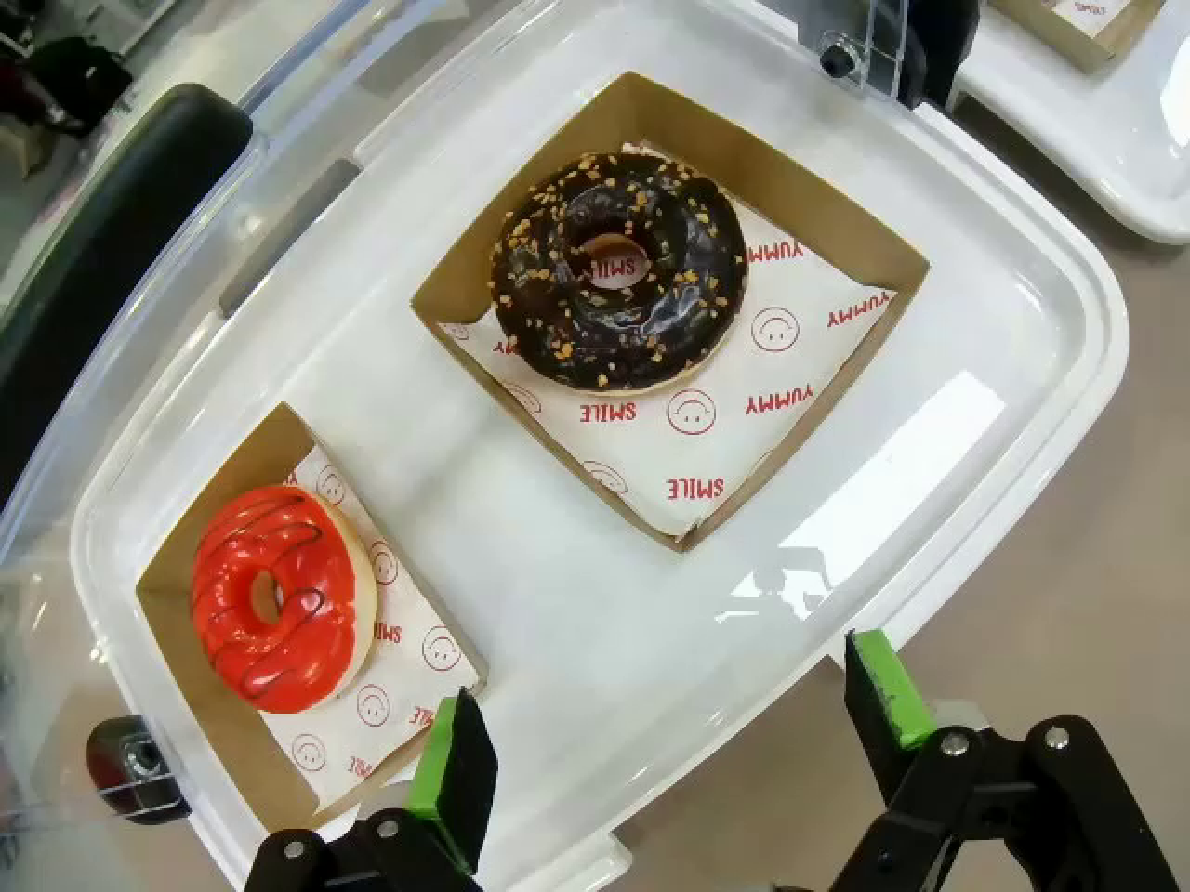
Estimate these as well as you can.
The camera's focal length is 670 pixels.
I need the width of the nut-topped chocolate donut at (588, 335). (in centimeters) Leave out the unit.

8.9

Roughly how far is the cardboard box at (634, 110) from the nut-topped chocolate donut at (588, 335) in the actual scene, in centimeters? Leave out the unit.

9.9

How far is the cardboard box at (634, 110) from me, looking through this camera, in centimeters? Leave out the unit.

24.1

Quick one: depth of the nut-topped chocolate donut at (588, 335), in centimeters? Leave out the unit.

22.3

